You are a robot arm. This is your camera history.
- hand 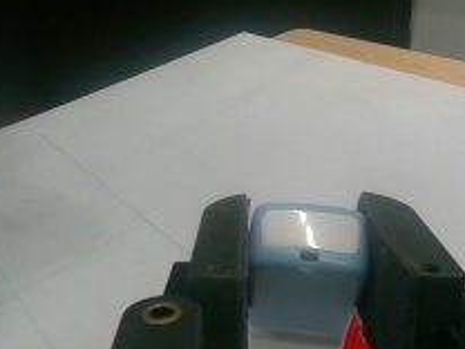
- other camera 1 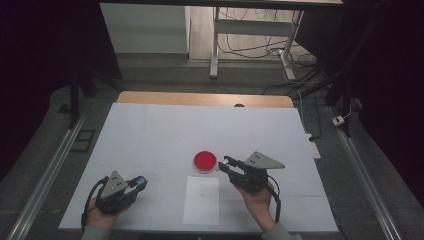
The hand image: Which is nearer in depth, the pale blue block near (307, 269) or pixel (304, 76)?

pale blue block near (307, 269)

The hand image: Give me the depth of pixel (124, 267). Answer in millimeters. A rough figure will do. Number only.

298

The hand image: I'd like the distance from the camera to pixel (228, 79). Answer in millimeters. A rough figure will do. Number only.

519

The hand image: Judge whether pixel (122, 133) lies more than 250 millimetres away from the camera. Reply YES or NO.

YES

